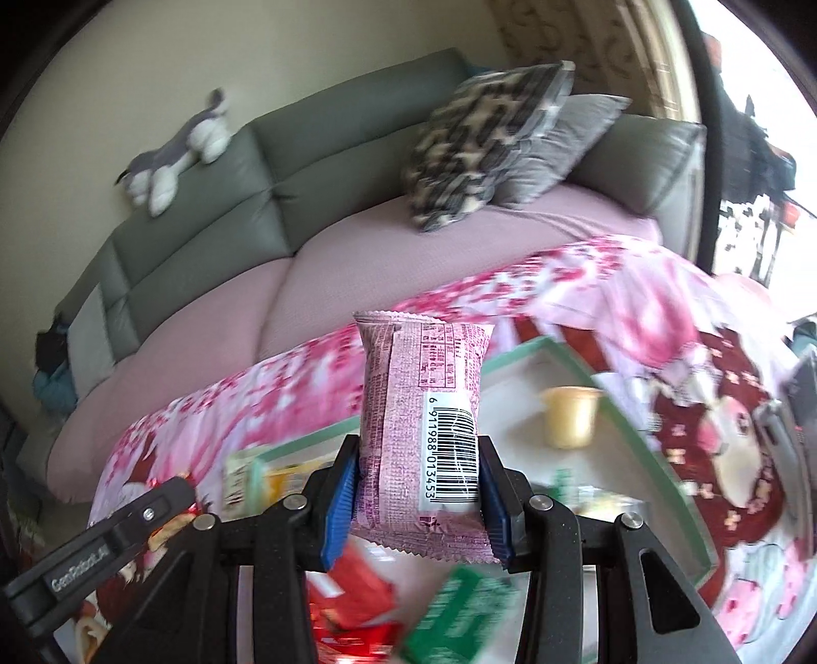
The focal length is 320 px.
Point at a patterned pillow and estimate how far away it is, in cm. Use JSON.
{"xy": [472, 139], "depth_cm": 42.3}
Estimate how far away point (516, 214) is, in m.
0.473
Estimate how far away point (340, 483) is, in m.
0.087
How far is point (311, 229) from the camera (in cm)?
84.5
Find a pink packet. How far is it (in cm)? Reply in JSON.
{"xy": [418, 494], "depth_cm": 9.2}
